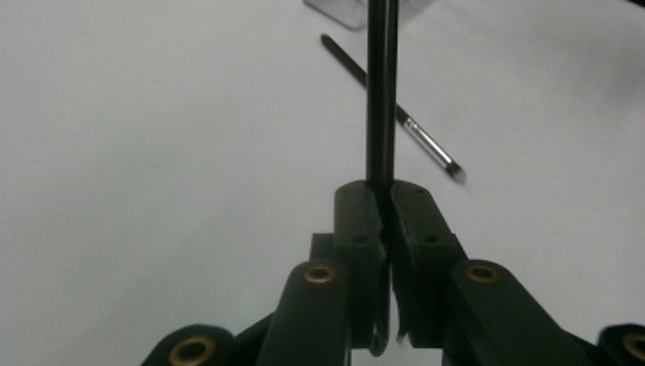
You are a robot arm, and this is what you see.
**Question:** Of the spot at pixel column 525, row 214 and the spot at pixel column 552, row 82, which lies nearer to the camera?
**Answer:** Looks like the spot at pixel column 525, row 214.

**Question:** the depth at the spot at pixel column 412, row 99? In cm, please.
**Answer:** It's about 26.7 centimetres away.

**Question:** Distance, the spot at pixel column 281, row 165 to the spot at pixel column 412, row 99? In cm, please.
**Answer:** It comes to 11.1 centimetres.

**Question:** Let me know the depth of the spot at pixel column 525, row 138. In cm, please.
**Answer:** 26.1 centimetres or so.

